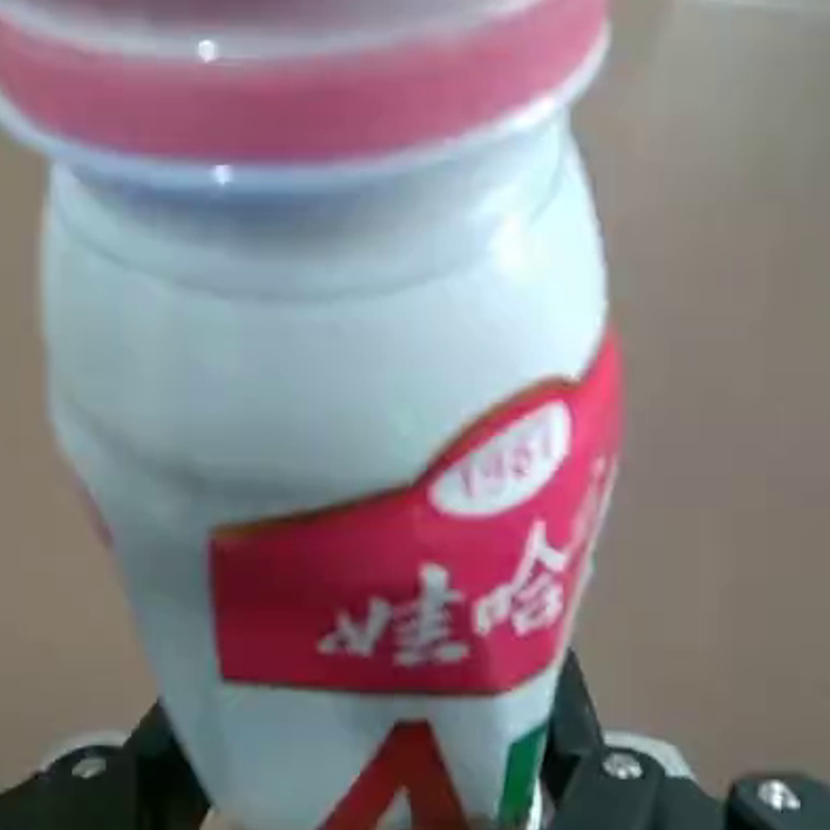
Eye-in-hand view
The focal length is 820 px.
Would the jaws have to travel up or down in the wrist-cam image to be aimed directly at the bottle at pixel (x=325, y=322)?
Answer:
up
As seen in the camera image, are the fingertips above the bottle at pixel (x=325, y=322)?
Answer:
no
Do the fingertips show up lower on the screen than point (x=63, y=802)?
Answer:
no
